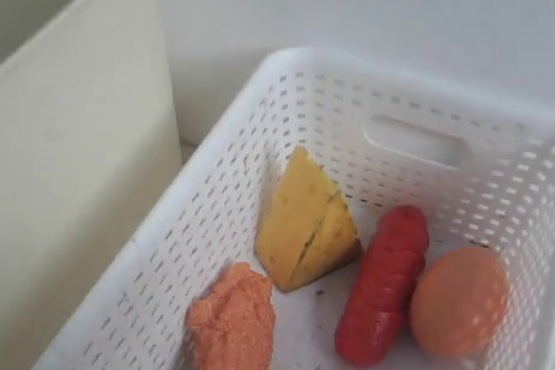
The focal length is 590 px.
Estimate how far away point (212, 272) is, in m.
0.265
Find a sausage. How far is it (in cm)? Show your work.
Pixel: (382, 284)
Opposite edges: (357, 276), (410, 295)
Size in pixels = sqrt((410 - 357)**2 + (295 - 276)**2) = 56 px
Actual size ~ 2.6 cm
Distance = focal length * actual size / size in pixels = 590 * 2.6 / 56 = 27.4 cm
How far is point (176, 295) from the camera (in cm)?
23.9
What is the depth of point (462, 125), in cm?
26.6
